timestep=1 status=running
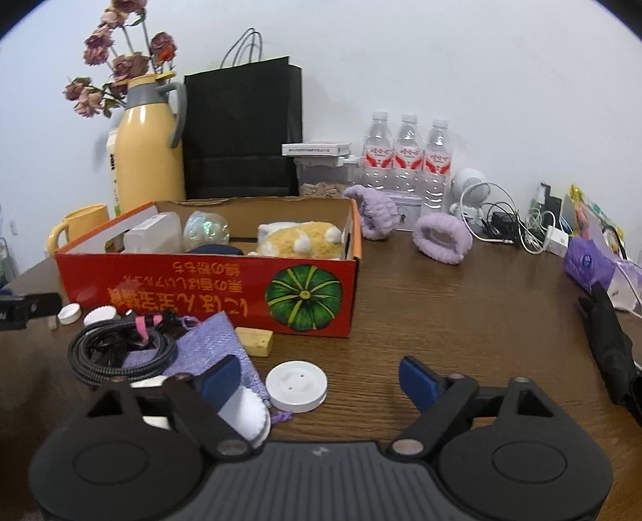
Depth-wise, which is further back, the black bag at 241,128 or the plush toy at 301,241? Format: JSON {"estimate": "black bag"}
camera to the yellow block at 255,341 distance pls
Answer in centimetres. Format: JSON {"estimate_cm": 22.0}
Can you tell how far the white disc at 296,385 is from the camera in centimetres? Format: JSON {"estimate_cm": 18.6}
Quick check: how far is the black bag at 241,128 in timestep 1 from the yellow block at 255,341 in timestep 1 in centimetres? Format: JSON {"estimate_cm": 47.1}
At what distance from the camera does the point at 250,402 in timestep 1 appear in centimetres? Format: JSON {"estimate_cm": 15.6}
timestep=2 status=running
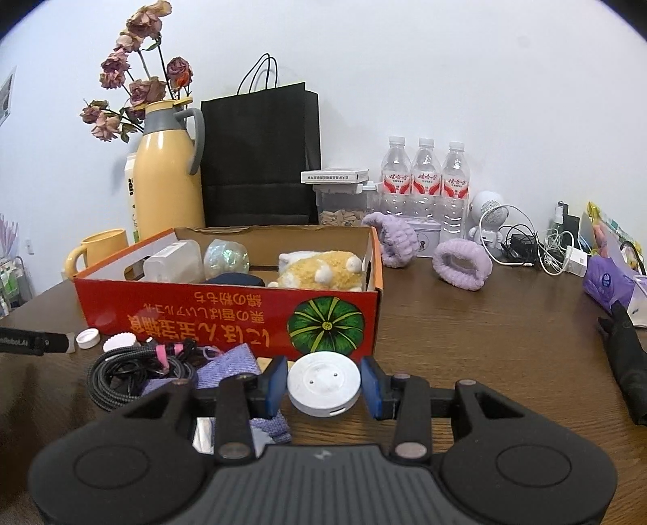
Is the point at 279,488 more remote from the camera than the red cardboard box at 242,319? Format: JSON {"estimate": false}
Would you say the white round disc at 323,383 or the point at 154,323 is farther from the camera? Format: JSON {"estimate": "point at 154,323"}
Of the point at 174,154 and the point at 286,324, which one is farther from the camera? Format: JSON {"estimate": "point at 174,154"}
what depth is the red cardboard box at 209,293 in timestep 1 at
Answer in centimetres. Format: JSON {"estimate_cm": 23.2}
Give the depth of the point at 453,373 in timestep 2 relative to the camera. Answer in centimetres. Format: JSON {"estimate_cm": 23.2}
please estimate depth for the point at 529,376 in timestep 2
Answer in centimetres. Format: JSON {"estimate_cm": 21.6}
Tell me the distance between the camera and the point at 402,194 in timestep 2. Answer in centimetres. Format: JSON {"estimate_cm": 57.1}
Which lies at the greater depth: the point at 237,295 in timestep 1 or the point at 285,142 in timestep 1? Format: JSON {"estimate": "point at 285,142 in timestep 1"}
